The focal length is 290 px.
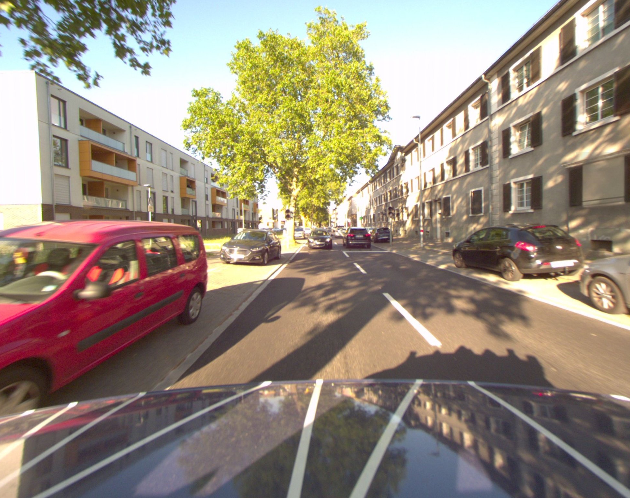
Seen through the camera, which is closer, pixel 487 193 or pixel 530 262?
pixel 530 262

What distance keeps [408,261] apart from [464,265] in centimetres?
417

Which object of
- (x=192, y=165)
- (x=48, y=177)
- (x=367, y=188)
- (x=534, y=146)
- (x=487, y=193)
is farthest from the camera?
(x=367, y=188)

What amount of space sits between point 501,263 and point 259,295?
6.60 metres

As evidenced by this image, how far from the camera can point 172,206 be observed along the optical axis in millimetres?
39307

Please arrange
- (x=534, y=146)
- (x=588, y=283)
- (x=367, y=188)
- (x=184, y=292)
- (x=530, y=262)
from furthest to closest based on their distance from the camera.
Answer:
(x=367, y=188), (x=534, y=146), (x=530, y=262), (x=588, y=283), (x=184, y=292)

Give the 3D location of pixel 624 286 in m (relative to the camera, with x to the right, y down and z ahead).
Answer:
(4.79, 0.58, 4.52)

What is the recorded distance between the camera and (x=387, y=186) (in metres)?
42.2

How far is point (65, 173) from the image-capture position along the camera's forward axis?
22.9 meters

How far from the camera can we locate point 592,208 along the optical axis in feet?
33.2

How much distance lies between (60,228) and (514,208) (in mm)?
30582

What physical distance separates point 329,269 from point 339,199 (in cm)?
6053

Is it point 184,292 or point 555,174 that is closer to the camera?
point 184,292

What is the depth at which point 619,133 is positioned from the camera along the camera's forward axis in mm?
9178

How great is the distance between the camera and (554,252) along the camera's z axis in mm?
7061

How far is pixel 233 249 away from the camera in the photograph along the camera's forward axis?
11573 mm

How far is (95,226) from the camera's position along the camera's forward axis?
2770cm

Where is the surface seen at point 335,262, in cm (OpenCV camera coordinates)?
(95, 63, 1393)

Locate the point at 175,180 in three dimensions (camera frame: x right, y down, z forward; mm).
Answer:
(-19041, -9435, 40028)

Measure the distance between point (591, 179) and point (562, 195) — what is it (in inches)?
52.4

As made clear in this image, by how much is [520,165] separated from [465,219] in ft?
20.8

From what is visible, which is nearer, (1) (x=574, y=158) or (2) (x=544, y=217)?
(1) (x=574, y=158)

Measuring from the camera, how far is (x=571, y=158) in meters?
11.0
